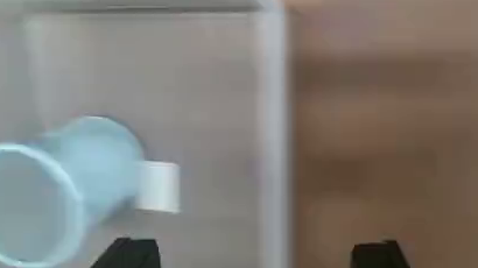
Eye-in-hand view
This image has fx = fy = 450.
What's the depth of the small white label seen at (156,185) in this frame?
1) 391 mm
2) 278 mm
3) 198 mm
1

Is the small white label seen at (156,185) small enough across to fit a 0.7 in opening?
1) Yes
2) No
2

